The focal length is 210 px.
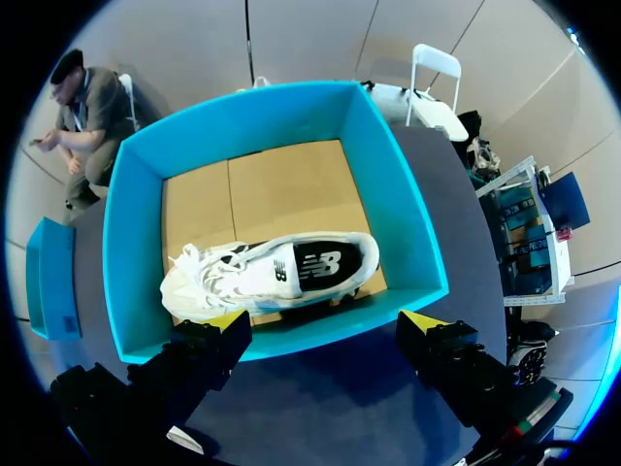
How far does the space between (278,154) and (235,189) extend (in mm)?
98

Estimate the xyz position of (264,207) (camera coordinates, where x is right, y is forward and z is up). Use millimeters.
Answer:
(-94, 310, 50)

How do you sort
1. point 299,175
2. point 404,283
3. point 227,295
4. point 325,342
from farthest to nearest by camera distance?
1. point 299,175
2. point 404,283
3. point 227,295
4. point 325,342

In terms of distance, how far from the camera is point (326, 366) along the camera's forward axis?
10.57 inches

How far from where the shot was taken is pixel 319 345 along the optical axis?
15.0 cm

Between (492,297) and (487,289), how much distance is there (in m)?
0.030

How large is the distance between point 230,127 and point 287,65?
1308 millimetres

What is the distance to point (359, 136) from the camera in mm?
278

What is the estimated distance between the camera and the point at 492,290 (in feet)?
1.115

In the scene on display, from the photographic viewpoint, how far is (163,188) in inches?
11.34

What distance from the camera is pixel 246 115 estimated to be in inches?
9.38

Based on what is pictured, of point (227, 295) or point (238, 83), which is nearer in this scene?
point (227, 295)

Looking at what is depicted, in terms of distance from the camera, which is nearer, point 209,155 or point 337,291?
point 337,291

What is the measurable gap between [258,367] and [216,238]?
21.0 cm

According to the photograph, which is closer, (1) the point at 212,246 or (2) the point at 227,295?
(2) the point at 227,295

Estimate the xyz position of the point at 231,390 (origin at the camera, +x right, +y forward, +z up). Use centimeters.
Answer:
(-14.9, 23.6, -24.4)

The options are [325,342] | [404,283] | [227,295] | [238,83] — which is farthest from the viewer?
[238,83]

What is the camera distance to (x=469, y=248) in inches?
13.95

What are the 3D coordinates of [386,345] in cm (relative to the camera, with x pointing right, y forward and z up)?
(10.0, 28.7, -17.1)

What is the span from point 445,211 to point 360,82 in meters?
1.677

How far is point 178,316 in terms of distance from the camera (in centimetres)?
20.3

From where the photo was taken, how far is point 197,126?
0.721ft

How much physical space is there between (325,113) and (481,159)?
63.22 inches
